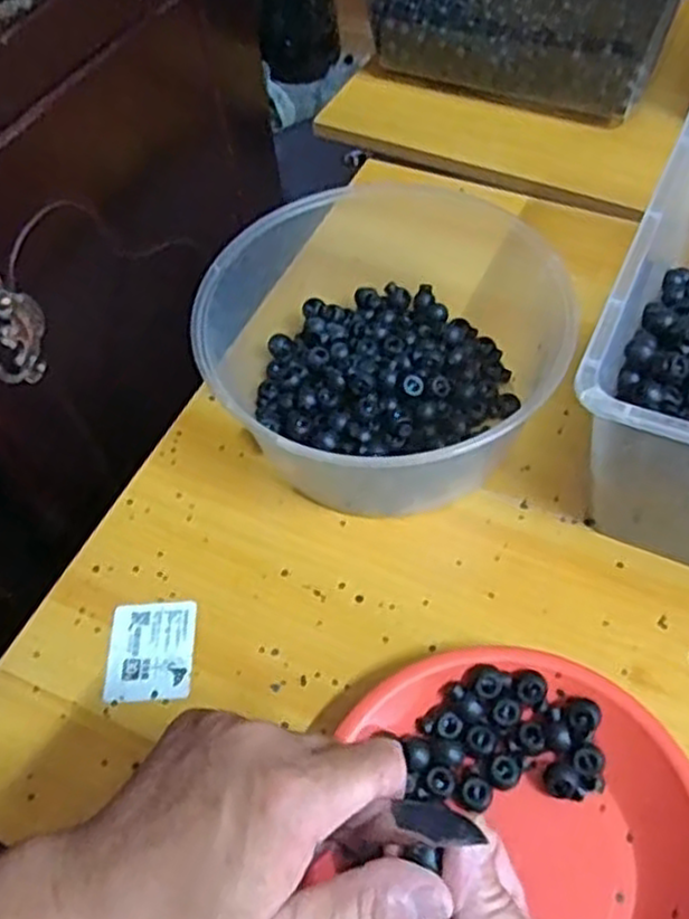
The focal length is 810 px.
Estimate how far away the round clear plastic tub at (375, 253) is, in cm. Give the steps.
Endpoints: (190, 344), (577, 344)
True size ≈ 26.5 cm
Apparent size = 577 - 190 = 387 px
Depth = focal length × true size / apparent size = 810 × 26.5 / 387 = 55.5 cm
